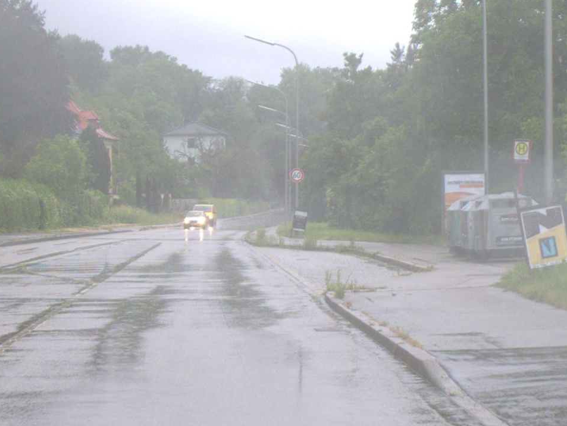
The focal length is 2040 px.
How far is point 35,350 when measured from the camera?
63.7 ft

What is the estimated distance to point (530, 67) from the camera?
70.8 metres

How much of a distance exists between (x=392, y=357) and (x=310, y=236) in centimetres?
5852

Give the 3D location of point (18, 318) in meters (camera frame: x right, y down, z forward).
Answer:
(-3.22, 1.27, 24.67)

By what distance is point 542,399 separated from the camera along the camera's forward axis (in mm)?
14815

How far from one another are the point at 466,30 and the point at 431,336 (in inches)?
2046

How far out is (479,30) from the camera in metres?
70.5

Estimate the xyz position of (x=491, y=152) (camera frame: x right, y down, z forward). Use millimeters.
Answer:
(7264, -2079, 71473)

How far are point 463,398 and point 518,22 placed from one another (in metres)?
56.5

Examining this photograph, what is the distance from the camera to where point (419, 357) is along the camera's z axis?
18.9 metres

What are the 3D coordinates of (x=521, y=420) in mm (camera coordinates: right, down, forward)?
(1582, 1371, 13633)

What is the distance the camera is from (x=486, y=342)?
744 inches

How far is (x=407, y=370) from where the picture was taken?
1744 cm

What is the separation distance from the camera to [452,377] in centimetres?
1641

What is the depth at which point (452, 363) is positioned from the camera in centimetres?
1708
